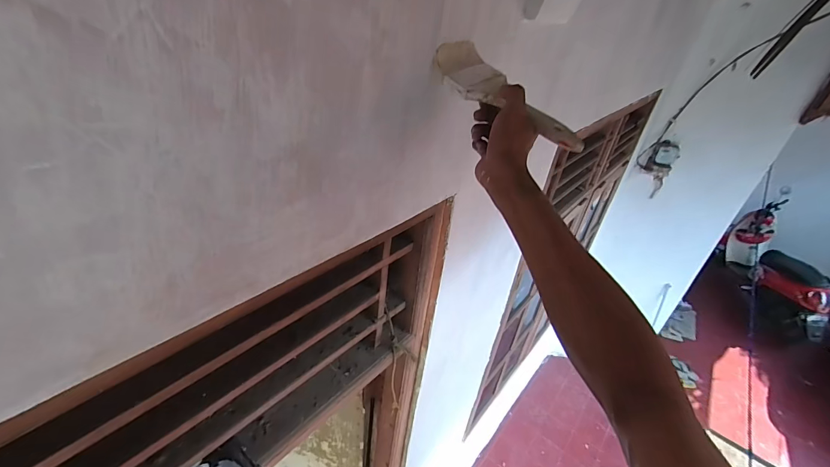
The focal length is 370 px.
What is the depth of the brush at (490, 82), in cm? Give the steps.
Opposite edges: (450, 42), (576, 152)
True size across the line of sight ≈ 18.2 cm
Size in the image = √((576 - 450)² + (152 - 42)²) = 167 px
Distance from the camera = focal length × true size / size in the image = 370 × 18.2 / 167 = 40.3 cm
